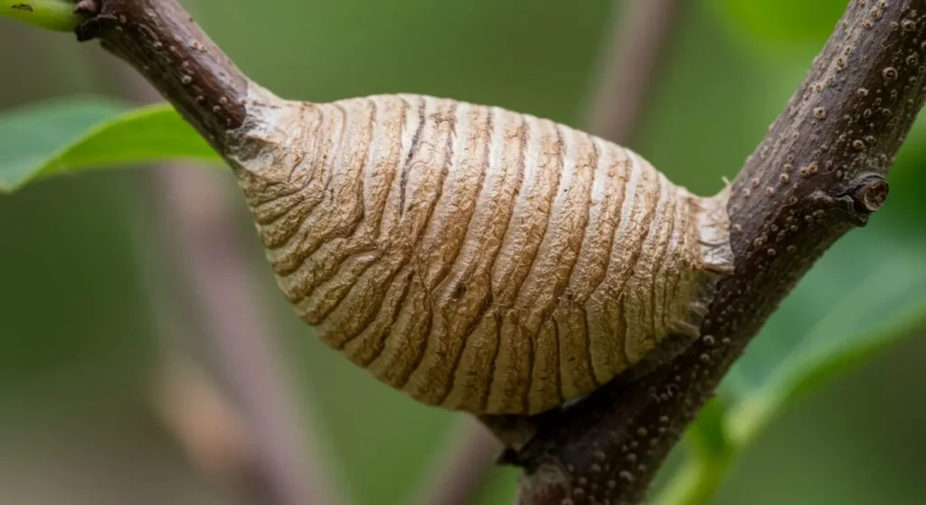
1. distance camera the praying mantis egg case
8.3 centimeters.
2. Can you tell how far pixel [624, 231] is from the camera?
Roughly 8.4 centimeters from the viewpoint.
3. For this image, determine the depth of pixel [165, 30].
Approximately 8.4 centimeters.
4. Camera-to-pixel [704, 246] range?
Estimated at 8.7 centimeters.
